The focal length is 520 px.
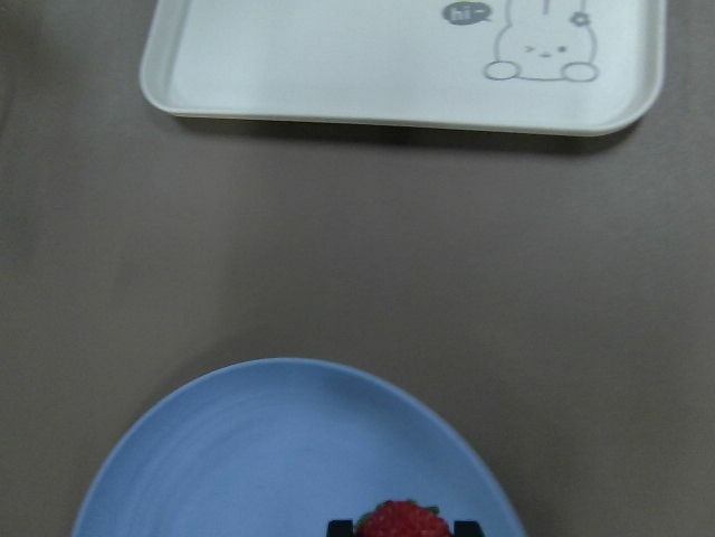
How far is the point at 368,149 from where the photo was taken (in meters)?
0.299

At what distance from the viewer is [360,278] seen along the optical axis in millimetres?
282

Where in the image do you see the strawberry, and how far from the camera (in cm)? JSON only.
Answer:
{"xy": [399, 520], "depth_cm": 14.7}

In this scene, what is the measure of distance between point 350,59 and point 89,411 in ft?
0.849

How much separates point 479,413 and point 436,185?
0.122 metres

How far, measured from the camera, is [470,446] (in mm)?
250

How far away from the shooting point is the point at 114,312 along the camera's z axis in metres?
0.313

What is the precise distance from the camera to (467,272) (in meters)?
0.270

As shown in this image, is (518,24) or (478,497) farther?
(518,24)

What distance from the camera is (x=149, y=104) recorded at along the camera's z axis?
0.344m

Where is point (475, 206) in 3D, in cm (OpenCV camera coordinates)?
(6.2, -3.2, 27.7)

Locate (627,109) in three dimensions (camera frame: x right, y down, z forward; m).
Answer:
(0.139, -0.081, 0.267)

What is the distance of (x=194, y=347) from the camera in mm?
295

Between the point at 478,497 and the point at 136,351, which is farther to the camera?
the point at 136,351

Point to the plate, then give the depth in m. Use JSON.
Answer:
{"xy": [291, 459], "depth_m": 0.264}

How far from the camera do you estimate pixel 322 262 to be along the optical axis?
29.0cm

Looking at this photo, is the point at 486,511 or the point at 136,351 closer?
the point at 486,511

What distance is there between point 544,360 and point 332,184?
0.149m

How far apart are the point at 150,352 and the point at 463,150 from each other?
0.699ft
